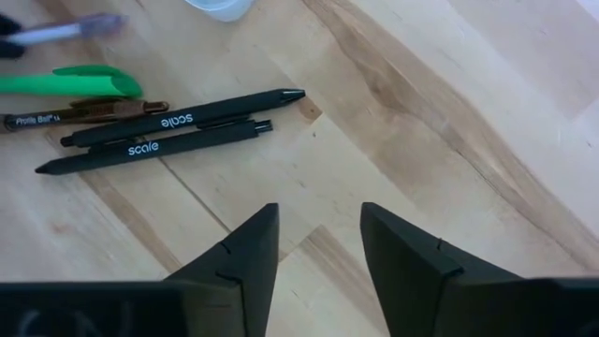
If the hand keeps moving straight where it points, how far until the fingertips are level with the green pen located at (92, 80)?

About 3.2 in

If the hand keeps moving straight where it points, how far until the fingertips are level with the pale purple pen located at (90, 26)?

About 4.1 in

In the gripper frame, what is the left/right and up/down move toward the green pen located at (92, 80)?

Left by 5.0 in; up by 1.6 in

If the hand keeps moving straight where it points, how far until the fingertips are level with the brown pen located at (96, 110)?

About 3.1 in

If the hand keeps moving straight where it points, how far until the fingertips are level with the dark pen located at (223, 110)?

About 2.9 in

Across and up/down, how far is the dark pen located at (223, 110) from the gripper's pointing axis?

Left by 2.0 in; up by 1.0 in

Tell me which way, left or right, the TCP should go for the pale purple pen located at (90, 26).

Left

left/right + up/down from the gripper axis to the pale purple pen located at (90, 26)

Left by 5.3 in; up by 2.8 in

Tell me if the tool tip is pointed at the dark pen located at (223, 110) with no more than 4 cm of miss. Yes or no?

No

